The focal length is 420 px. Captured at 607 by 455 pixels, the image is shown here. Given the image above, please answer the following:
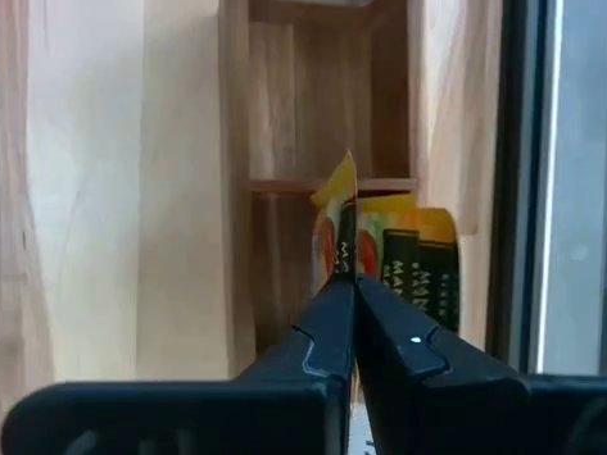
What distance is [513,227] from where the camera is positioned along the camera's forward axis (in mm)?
219

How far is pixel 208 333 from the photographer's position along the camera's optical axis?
0.198m

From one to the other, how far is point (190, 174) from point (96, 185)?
0.129 ft

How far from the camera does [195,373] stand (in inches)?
7.77

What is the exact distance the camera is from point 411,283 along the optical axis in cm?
13.5

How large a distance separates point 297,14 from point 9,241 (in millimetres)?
159

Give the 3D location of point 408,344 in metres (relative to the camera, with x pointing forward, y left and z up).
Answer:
(0.069, -0.017, -0.019)

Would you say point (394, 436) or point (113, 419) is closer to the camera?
point (113, 419)

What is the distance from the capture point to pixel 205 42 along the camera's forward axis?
0.623 feet

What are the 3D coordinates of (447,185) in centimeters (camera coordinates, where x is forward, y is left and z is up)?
(22.3, -7.8, 2.3)

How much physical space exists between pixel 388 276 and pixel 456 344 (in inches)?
2.81

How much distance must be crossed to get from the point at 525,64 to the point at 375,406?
20.5cm

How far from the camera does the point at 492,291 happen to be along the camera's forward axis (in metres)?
0.231

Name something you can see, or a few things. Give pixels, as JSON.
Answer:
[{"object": "orange tea sachet", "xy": [343, 200]}]

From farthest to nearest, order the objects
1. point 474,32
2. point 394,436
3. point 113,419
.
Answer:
point 474,32 > point 394,436 > point 113,419

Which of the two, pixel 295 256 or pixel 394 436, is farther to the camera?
pixel 295 256

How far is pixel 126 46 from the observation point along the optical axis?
182 mm

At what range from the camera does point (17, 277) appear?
17.7cm
